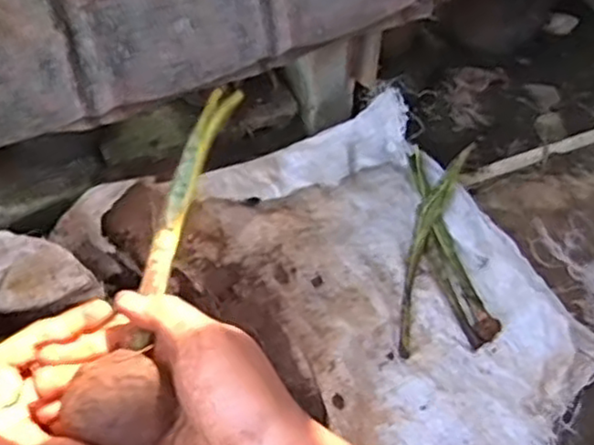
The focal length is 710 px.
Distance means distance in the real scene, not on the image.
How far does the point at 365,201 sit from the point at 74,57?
44.9cm

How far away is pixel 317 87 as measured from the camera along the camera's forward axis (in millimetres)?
959

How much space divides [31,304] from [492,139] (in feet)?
2.26

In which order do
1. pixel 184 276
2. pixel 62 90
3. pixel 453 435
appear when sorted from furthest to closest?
pixel 184 276 → pixel 453 435 → pixel 62 90

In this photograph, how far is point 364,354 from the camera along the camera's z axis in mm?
831

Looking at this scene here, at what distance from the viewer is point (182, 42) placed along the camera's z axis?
2.318 feet

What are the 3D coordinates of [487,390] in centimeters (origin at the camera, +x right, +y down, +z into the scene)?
(22.6, 20.0, 82.9)

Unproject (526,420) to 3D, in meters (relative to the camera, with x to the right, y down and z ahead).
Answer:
(0.262, 0.226, 0.793)

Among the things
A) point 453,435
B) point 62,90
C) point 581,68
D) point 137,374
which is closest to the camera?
point 137,374

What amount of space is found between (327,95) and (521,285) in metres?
0.36

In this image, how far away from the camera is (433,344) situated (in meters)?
0.86

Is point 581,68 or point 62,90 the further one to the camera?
point 581,68

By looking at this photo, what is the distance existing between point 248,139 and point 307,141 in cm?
8.9

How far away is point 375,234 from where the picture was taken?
3.157 ft

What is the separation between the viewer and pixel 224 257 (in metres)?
0.89

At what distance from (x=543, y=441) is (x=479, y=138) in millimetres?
478

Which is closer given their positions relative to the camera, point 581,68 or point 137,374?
point 137,374

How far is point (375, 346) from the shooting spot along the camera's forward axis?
84.7 cm

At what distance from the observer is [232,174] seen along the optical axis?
0.96m

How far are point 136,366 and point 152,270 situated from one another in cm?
6.5

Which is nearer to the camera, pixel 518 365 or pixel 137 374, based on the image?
pixel 137 374

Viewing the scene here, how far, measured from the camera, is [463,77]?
44.16 inches

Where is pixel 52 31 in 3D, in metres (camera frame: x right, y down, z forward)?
(-0.216, -0.169, 0.640)
